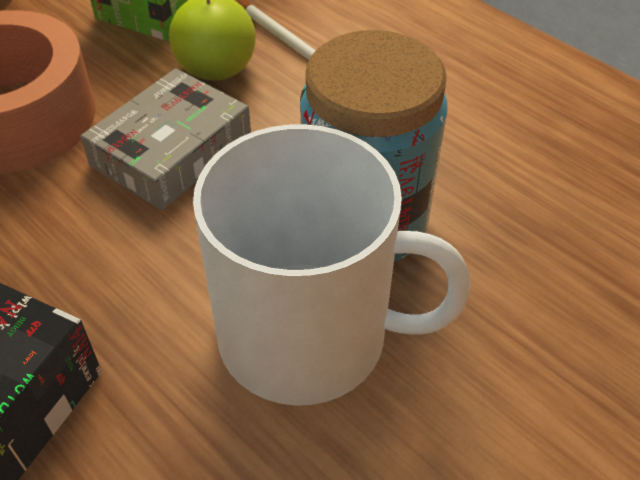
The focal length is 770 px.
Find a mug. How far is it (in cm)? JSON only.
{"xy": [307, 225], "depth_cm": 41.4}
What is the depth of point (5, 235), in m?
0.459
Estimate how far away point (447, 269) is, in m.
0.343
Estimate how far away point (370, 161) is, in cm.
35.6
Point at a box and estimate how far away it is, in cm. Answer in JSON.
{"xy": [165, 137], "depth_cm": 47.5}
